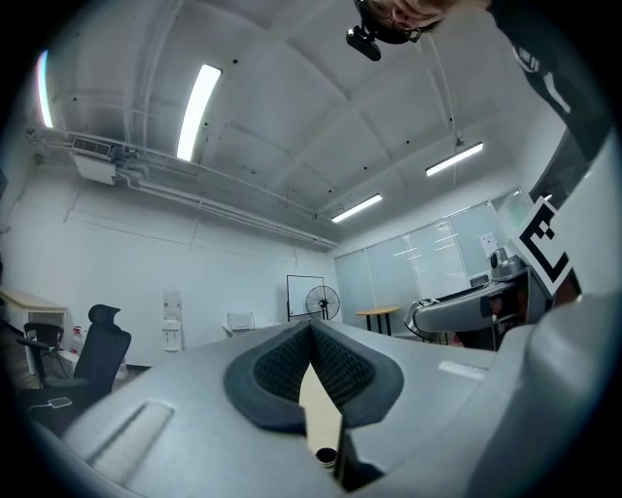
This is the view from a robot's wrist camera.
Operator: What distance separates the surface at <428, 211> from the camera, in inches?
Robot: Roughly 111.5 in.
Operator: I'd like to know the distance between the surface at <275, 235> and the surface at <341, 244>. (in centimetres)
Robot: Best guess: 204.4 cm.
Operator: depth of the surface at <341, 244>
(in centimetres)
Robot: I'd estimate 446.0 cm.
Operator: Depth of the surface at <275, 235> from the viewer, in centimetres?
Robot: Its depth is about 356.7 cm.
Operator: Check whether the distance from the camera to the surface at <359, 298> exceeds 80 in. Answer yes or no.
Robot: Yes
